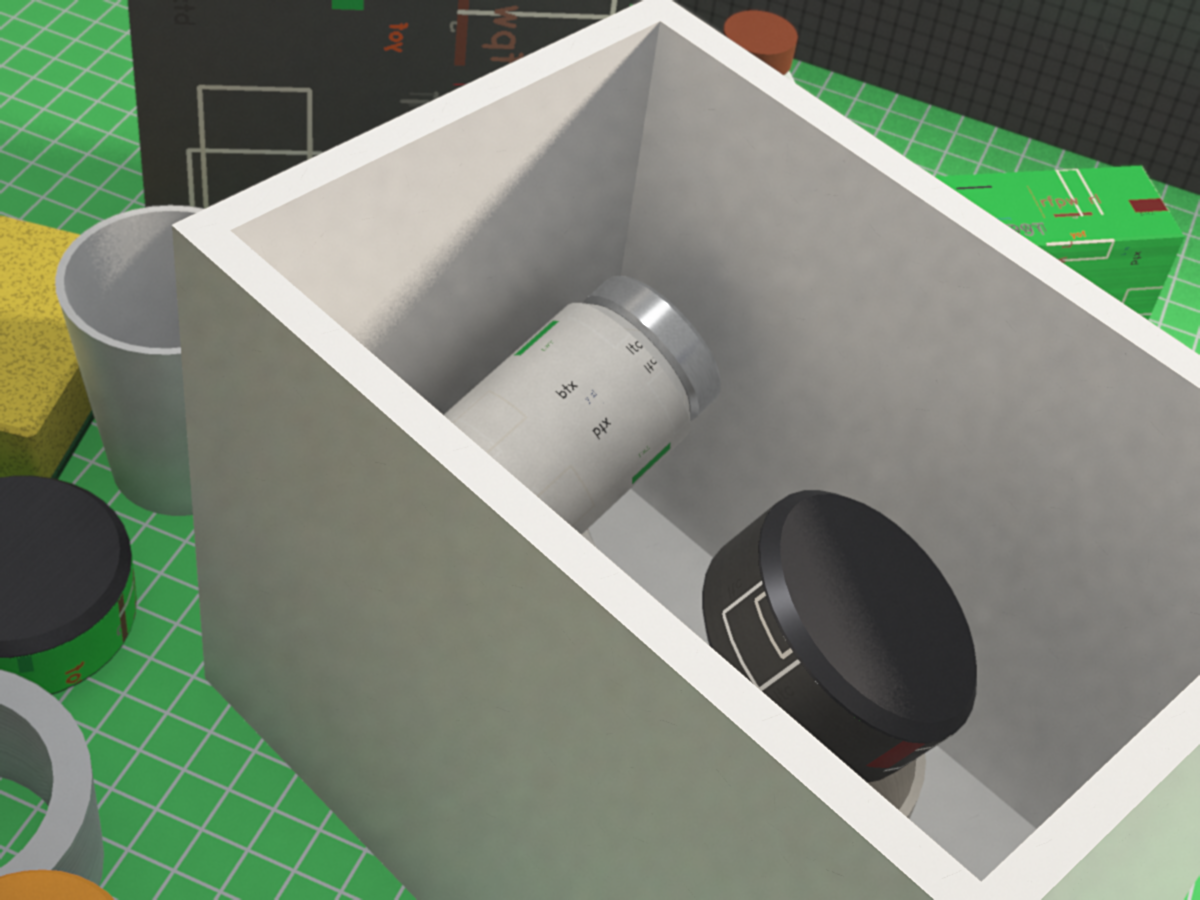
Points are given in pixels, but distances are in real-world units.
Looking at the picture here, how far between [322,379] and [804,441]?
0.225 meters

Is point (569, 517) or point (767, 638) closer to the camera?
point (767, 638)

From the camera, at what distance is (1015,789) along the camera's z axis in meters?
0.699

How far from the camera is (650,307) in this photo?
65.1 cm

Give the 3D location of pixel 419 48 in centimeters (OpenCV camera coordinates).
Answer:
(-7.3, -16.1, 77.3)

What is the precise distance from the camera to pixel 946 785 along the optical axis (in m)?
0.709

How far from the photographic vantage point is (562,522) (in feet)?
1.605

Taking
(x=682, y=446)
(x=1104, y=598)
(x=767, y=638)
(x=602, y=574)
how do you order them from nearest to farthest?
(x=602, y=574) → (x=767, y=638) → (x=1104, y=598) → (x=682, y=446)

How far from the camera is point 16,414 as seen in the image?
0.734 m

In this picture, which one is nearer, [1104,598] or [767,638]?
[767,638]

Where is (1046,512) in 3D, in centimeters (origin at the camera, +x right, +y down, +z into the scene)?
(14.4, 2.0, 61.9)

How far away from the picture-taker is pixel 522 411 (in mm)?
633

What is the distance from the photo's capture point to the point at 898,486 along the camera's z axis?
0.667 metres

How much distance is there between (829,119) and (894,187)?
34mm

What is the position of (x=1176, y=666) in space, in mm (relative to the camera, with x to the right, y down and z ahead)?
(183, 69, 609)

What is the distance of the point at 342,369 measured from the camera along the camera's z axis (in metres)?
0.518

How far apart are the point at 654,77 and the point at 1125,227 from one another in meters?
0.170

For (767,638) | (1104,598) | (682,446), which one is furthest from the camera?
(682,446)

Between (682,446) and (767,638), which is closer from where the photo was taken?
(767,638)

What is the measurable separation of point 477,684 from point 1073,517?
20.2 centimetres

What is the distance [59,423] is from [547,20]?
0.250 meters

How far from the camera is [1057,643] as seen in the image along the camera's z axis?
0.645 m

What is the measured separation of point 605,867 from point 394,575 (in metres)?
0.102
